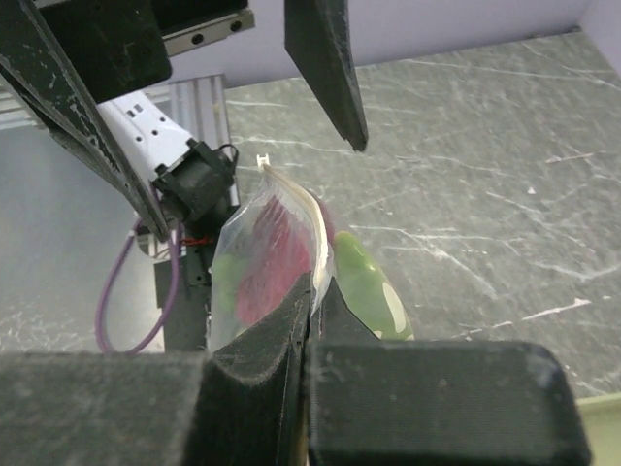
What is the depth value of the surface at <187, 389>?
1) 0.070 m
2) 0.033 m
3) 0.148 m
=> 2)
what is distance of the surface at <10, 347> to the camera
1) 0.264 m
2) 0.127 m
3) 0.549 m
4) 1.141 m
=> 3)
Which sits further from the lens, the surface at <592, 393> or the surface at <87, 293>?
1) the surface at <592, 393>
2) the surface at <87, 293>
=> 2)
What's the z-distance of the surface at <567, 53> from the camera?
1) 1.338 m
2) 0.757 m
=> 2)
Find the distance between the surface at <431, 79> and the surface at <87, 293>.
1) 0.645 m
2) 1.191 m
=> 1)
How far into the scene is the surface at <50, 281>, counting from the camera?
1) 0.589 m
2) 0.334 m
=> 1)
